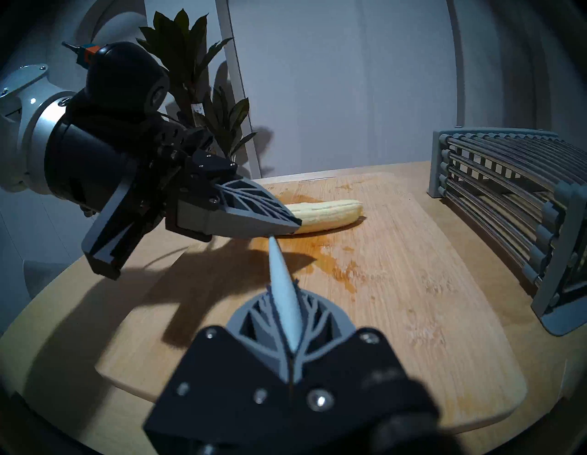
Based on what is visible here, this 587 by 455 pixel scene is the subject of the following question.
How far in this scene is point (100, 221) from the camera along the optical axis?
9.8 centimetres

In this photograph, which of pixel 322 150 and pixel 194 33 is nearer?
pixel 194 33

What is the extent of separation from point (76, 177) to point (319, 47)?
159.4 centimetres

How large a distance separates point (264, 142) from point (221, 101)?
0.417 meters

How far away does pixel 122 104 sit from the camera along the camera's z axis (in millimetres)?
100

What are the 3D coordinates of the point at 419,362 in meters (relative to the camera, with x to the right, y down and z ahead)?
(0.063, 0.067, 0.099)

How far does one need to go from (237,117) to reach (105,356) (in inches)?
53.92

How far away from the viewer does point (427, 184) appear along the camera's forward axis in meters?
0.337

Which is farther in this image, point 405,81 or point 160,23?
point 405,81

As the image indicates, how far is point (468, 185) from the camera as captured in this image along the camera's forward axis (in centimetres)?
24.9

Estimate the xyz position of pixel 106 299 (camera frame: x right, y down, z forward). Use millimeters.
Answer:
(-195, 76, 208)

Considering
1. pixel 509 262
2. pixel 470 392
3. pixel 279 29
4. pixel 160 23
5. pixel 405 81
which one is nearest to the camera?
pixel 470 392

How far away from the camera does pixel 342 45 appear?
1.217m

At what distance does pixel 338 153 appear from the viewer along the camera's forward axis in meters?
1.537

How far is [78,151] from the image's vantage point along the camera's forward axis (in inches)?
4.17

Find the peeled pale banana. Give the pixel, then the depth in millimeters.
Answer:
[330, 212], 210 millimeters

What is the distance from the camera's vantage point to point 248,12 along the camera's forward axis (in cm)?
118.3

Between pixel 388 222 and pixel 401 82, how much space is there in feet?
4.295
